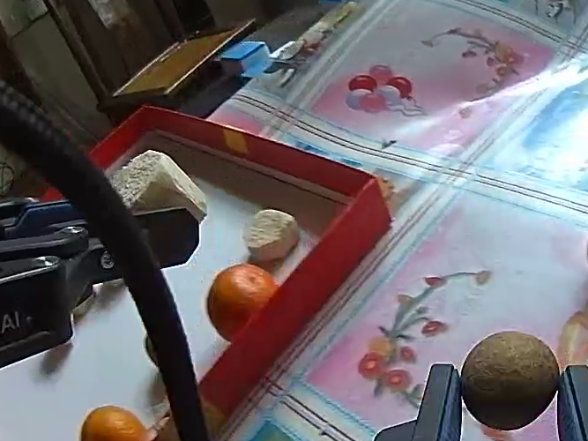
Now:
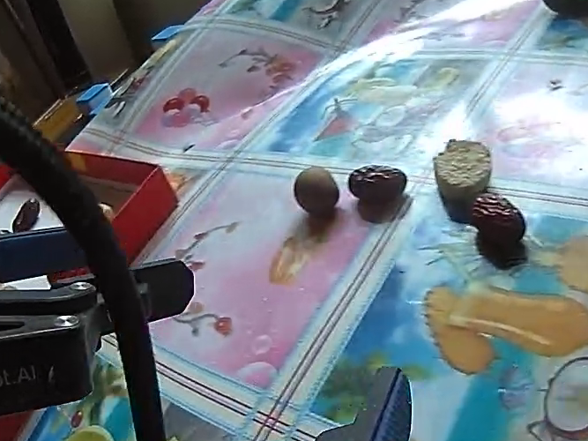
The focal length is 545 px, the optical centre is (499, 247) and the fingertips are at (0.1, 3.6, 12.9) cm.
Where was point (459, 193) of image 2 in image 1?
out of view
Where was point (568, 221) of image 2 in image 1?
out of view
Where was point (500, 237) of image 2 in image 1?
out of view
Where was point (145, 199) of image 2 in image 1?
[356, 218]
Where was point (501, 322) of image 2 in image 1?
out of view
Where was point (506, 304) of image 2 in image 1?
out of view
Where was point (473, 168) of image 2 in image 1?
out of view
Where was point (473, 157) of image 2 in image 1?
out of view
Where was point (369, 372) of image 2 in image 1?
out of view
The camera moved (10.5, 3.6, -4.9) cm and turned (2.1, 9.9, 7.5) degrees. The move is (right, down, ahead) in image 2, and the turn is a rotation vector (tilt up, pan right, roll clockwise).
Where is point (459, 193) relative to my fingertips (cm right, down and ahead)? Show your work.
Same point in image 1: out of view, so can't triangulate
Estimated depth ≈ 26.1 cm
Right of the camera = (x - centre x) × depth / focal length = (459 - 499) × 26.1 / 545 = -1.9 cm
Down from the camera = (y - centre y) × depth / focal length = (193 - 247) × 26.1 / 545 = -2.6 cm
Offset = (right, down, depth) - fingertips = (-1.9, -2.6, 26.1) - (0.1, 3.6, 12.9) = (-2.0, -6.2, 13.2) cm
Would closing now pinch that exact spot? no
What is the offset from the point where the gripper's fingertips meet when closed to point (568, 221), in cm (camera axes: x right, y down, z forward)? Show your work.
Same point in image 1: out of view, so can't triangulate
Estimated depth ≈ 24.8 cm
Right of the camera = (x - centre x) × depth / focal length = (568 - 499) × 24.8 / 545 = 3.1 cm
Down from the camera = (y - centre y) × depth / focal length = (221 - 247) × 24.8 / 545 = -1.2 cm
Offset = (right, down, depth) - fingertips = (3.1, -1.2, 24.8) - (0.1, 3.6, 12.9) = (3.0, -4.8, 11.9) cm
Would closing now pinch that exact spot? no
